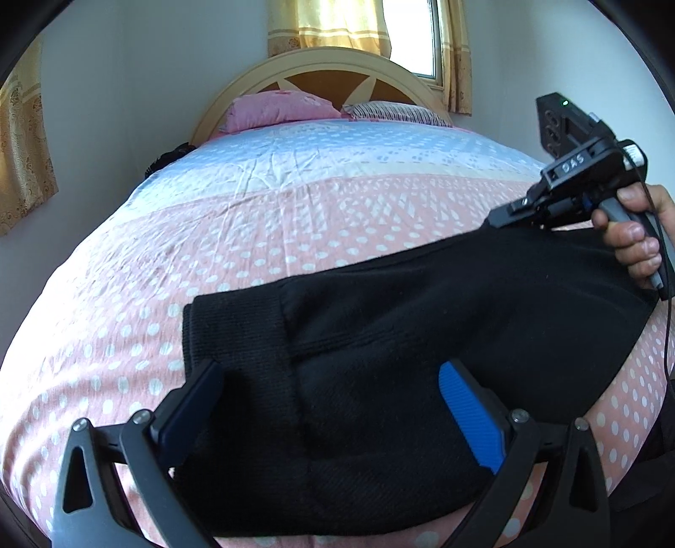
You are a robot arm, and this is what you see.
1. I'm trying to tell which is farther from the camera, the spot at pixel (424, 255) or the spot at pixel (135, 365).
spot at pixel (424, 255)
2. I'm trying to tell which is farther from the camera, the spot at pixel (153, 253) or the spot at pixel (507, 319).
spot at pixel (153, 253)
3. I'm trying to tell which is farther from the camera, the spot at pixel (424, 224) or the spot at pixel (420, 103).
spot at pixel (420, 103)
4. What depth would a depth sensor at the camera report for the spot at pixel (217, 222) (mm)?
258
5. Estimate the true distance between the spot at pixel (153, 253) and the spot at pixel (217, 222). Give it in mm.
78
